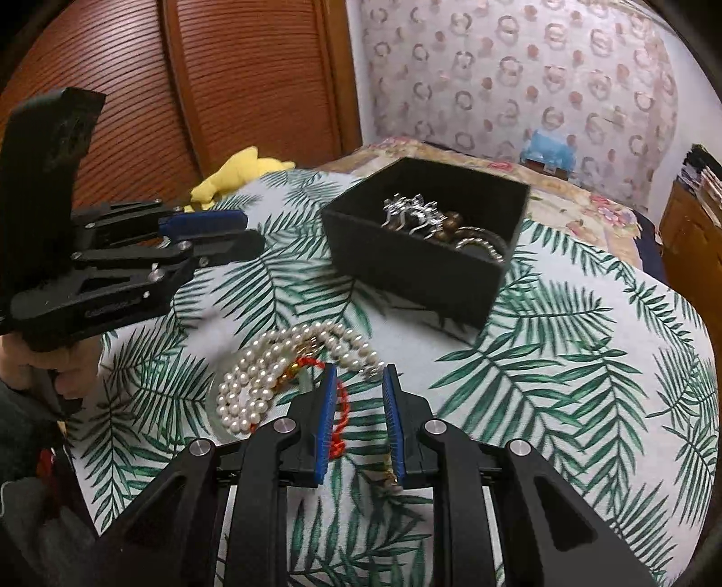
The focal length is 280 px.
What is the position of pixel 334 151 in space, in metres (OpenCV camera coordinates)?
(-0.126, -0.761, 1.231)

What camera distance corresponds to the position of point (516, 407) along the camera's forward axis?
0.132 meters

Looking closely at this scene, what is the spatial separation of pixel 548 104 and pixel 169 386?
212.3cm

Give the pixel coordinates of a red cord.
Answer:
(340, 422)

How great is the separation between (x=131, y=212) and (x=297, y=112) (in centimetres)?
112.9

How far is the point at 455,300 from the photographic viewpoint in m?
0.164

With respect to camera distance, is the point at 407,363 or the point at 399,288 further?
the point at 399,288

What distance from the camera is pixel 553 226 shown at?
28.67 inches

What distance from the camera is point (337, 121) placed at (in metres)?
1.160

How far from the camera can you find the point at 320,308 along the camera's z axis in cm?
20.0

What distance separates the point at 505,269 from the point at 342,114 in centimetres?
139.5

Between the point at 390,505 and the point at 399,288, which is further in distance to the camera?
the point at 399,288

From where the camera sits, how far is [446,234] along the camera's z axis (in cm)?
21.5

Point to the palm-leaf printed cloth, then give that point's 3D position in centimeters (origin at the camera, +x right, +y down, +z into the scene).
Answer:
[564,361], at (13.3, 3.7, 14.2)

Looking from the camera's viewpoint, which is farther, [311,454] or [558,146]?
[558,146]

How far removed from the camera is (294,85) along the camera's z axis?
86.8 cm

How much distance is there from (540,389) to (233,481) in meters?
0.161

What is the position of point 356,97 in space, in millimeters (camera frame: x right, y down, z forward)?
(-26, -1688, 1813)

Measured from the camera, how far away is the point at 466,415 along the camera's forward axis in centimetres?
13.4
